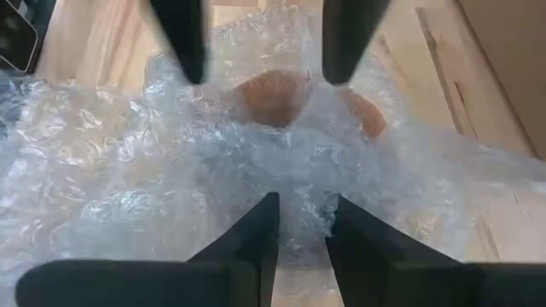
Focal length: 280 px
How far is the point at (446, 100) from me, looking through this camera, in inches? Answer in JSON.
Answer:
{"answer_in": 10.5}
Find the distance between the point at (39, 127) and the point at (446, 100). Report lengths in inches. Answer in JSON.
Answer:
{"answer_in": 13.4}
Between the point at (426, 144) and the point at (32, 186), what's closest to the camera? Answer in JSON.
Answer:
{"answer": "point at (32, 186)"}
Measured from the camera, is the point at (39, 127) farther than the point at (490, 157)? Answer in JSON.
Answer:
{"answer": false}
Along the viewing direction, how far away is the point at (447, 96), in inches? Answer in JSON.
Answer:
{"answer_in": 10.5}
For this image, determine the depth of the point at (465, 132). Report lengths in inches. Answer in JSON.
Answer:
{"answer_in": 10.0}
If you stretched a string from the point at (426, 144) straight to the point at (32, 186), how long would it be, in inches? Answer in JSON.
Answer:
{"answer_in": 11.3}
